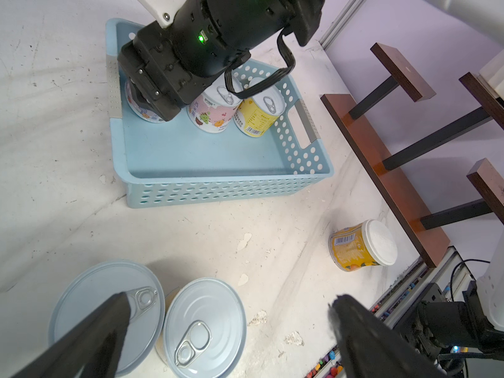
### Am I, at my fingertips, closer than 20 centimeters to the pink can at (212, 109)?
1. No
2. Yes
1

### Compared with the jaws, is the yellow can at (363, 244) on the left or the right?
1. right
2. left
1

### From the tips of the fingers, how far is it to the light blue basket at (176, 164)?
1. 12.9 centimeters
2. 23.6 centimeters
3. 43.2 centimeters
2

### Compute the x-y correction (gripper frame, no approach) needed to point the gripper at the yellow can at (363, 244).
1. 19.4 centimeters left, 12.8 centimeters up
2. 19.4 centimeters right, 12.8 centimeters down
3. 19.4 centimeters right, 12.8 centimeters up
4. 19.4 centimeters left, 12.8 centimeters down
2

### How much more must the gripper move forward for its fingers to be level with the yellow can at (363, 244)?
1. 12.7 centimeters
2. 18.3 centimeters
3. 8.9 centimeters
2

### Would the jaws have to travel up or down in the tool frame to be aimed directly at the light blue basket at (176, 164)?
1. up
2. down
2

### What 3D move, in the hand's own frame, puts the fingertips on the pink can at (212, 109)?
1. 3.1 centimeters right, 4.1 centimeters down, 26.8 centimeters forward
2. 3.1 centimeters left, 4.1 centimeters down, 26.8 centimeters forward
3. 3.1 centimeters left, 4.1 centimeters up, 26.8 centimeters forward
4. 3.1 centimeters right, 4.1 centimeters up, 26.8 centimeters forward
3

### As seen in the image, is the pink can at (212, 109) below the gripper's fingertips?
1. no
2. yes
1

